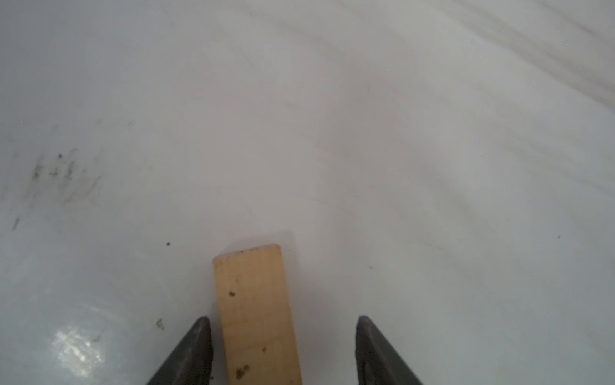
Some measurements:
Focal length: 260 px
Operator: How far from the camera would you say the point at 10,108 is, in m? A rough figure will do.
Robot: 0.09 m
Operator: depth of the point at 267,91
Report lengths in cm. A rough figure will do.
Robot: 12 cm
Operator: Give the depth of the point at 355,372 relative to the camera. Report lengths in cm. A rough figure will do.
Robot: 11 cm
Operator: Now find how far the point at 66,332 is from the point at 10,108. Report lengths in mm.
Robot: 80 mm
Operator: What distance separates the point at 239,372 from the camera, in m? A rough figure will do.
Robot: 0.09 m
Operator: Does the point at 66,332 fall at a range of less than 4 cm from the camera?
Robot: Nope
